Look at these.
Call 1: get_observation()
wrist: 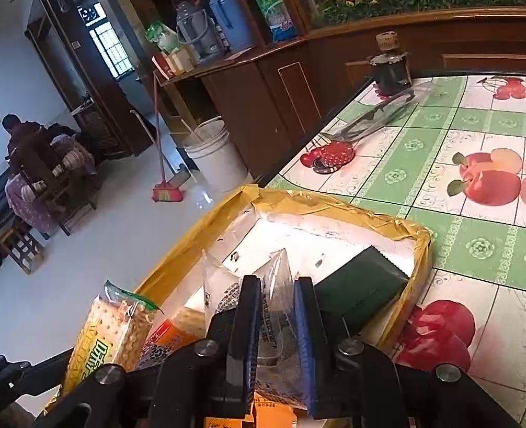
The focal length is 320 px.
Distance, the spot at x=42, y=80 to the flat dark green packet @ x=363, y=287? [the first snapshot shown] 5.19 m
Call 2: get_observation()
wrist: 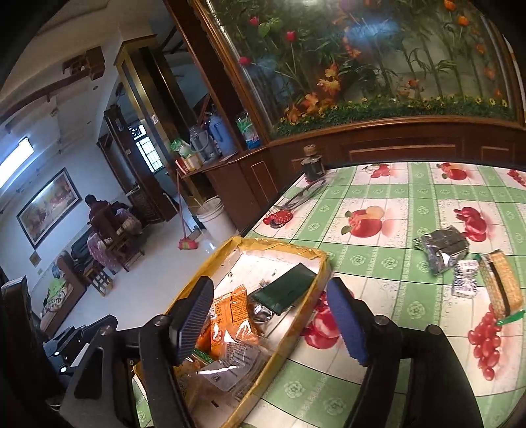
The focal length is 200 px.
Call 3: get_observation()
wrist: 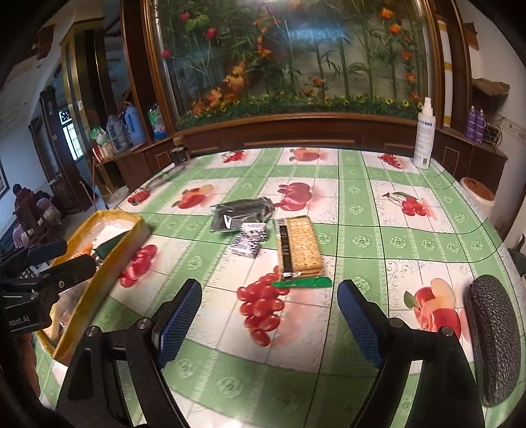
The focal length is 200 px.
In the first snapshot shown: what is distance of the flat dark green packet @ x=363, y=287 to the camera 0.20 m
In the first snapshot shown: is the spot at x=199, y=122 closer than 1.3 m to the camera No
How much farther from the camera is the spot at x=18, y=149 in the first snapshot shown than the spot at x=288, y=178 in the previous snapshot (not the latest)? 0.65 m
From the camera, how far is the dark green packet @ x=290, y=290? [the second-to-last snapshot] 0.25 m
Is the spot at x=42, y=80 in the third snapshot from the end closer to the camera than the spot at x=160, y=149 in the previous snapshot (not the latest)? No
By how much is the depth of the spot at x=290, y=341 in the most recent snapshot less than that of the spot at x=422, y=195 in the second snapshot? 0.15 m
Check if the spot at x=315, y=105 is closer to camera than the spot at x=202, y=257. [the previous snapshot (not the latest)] Yes
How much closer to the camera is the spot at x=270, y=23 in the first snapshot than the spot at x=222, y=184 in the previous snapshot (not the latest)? 0.36 m
